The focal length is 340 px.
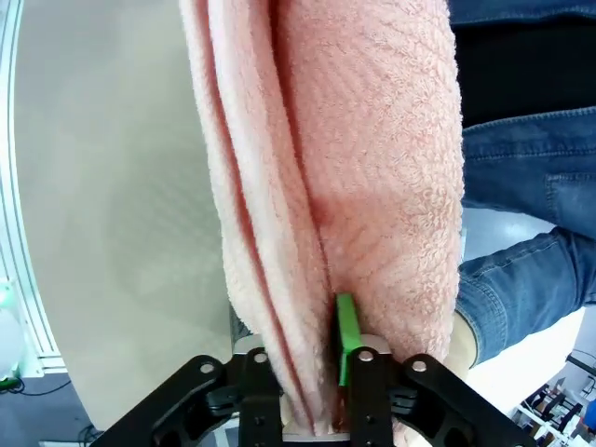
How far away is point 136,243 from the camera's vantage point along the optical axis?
0.483m

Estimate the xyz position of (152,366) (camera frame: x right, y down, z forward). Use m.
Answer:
(-0.262, 0.244, 0.530)

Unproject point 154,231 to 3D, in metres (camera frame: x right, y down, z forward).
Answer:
(-0.224, 0.002, 0.489)

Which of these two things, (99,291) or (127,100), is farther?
(99,291)

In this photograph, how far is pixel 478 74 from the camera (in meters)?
0.342

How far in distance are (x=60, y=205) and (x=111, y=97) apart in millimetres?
183

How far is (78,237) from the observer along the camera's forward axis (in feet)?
1.470

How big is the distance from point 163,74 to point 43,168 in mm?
238

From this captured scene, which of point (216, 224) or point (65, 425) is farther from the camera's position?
point (65, 425)

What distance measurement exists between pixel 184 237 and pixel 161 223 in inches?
1.72

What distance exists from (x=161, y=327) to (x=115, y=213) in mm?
205

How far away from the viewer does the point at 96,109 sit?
1.374 ft

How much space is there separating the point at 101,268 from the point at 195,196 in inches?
7.63

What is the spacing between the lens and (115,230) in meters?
0.468

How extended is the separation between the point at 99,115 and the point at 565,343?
1.822m

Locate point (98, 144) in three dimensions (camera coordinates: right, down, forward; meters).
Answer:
(-0.301, -0.128, 0.432)

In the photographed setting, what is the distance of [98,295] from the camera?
476mm

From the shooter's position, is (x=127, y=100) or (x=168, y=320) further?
(x=168, y=320)

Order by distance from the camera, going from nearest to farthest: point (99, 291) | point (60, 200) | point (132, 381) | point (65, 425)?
point (60, 200) < point (99, 291) < point (132, 381) < point (65, 425)

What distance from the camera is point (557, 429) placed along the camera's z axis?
196.4cm

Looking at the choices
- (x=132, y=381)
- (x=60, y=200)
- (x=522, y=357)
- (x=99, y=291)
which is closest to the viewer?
(x=60, y=200)

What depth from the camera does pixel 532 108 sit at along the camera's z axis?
0.966 feet

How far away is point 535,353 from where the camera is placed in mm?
1009
